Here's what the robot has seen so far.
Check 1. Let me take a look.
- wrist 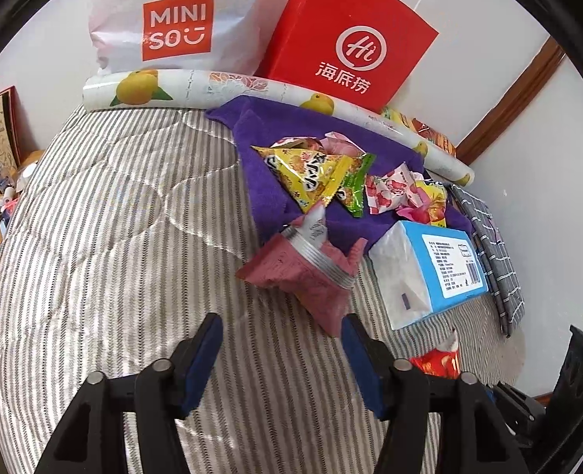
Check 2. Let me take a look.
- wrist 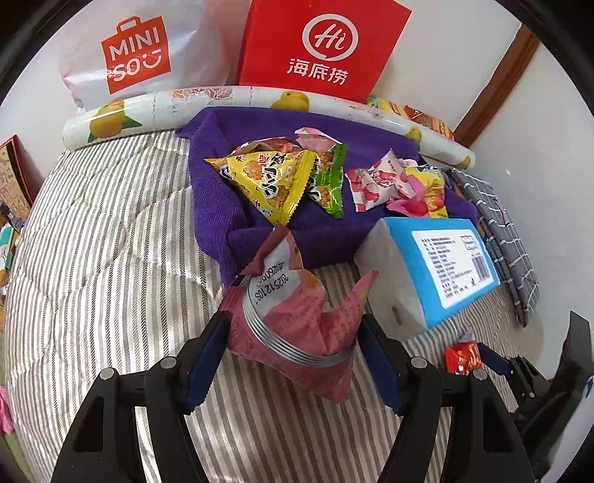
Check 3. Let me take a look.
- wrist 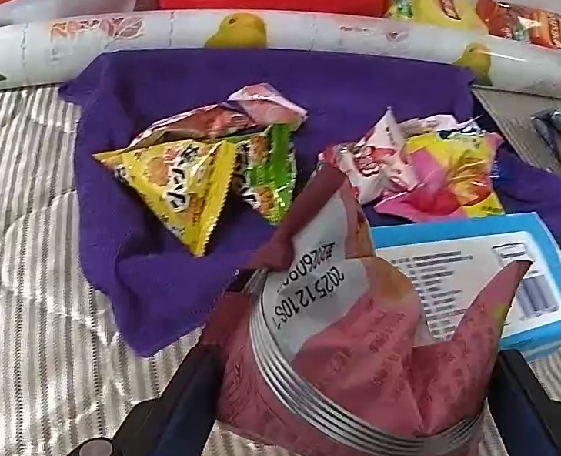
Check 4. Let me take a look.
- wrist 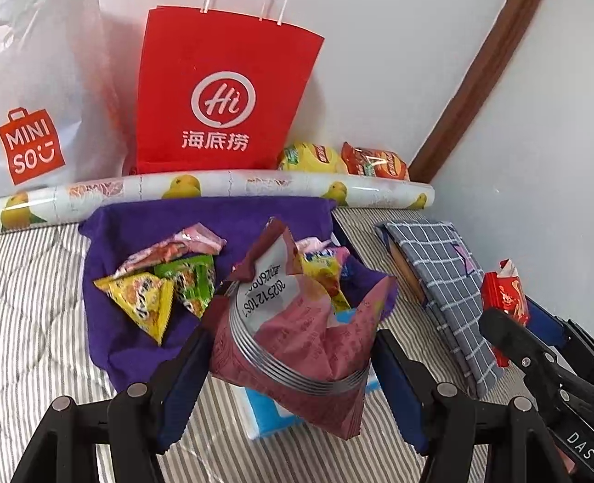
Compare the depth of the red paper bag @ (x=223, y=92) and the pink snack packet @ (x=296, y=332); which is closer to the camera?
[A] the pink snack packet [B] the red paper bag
A
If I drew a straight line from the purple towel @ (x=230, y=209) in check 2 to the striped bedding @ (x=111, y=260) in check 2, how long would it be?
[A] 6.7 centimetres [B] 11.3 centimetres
B
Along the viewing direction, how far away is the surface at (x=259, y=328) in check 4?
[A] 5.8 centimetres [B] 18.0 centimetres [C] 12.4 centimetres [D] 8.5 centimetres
D
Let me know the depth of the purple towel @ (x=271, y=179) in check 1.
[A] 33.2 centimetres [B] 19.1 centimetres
B
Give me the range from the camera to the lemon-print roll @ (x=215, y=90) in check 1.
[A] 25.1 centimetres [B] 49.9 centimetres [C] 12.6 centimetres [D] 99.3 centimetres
A
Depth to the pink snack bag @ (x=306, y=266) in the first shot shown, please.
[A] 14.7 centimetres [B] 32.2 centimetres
A
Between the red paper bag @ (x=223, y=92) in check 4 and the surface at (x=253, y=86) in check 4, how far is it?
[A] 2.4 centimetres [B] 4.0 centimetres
B
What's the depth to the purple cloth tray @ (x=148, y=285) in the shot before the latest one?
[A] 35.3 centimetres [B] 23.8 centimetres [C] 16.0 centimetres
B
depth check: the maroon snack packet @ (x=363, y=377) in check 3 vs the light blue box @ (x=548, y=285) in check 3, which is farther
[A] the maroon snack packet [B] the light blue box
B
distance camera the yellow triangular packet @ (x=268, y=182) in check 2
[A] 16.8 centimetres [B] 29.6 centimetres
A
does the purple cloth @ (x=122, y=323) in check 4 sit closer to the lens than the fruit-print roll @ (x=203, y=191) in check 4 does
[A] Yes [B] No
A
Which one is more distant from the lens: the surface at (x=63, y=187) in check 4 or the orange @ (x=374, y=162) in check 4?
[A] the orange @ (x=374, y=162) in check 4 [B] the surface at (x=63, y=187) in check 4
A
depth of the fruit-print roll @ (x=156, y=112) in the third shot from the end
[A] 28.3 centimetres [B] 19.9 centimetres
B
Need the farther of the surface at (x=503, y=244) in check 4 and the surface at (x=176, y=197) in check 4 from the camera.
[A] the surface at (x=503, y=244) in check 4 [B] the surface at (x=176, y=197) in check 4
A
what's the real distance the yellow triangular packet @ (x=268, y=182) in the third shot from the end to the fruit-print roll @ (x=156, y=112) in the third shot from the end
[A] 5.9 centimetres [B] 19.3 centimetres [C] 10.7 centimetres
B
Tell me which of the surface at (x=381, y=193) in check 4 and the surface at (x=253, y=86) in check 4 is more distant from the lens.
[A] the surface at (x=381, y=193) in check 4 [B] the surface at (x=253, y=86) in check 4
A
